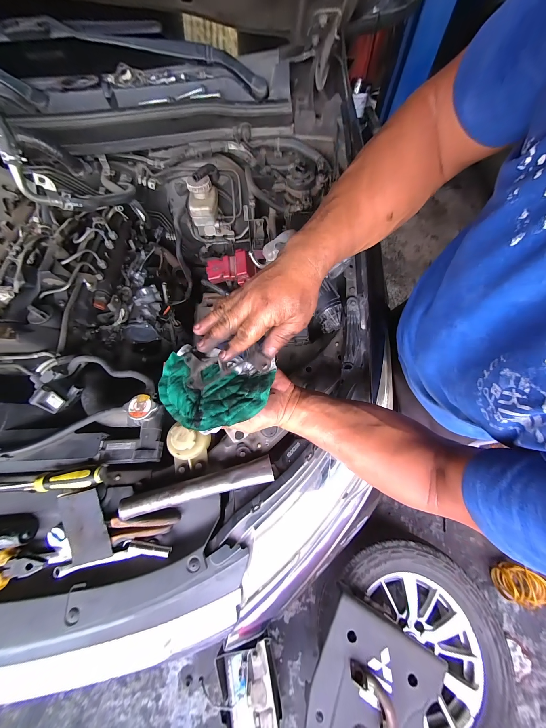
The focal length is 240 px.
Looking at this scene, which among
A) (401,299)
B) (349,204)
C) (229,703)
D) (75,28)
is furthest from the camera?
(401,299)

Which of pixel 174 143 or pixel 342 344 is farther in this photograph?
pixel 174 143

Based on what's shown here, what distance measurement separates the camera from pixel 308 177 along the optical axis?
1.895 ft

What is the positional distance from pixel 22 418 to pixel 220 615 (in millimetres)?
476

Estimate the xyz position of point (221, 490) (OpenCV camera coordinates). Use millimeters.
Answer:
(-84, 206, 391)

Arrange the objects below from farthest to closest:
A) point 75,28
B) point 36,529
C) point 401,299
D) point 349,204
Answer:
point 401,299 → point 75,28 → point 36,529 → point 349,204

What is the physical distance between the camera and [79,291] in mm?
531

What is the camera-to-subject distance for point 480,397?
23.2cm

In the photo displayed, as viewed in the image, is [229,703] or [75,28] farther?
[229,703]

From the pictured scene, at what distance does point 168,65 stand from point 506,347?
2.790 ft

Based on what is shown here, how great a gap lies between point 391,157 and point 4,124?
0.629 metres

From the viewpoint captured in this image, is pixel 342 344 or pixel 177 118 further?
pixel 177 118

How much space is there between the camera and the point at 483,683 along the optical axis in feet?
2.960

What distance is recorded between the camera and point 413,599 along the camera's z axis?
3.338ft

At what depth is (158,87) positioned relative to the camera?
517 mm

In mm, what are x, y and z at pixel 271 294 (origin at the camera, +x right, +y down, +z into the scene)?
(-2, -76, 262)

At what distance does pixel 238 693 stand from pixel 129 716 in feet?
1.893

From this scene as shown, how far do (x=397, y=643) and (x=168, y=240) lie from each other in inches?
68.71

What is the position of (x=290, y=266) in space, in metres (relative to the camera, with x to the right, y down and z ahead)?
(0.020, -0.109, 0.270)

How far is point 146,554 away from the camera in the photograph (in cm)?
37.7

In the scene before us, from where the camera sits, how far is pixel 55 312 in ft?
1.647

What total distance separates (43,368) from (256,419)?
43.6 centimetres

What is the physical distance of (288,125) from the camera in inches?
23.32
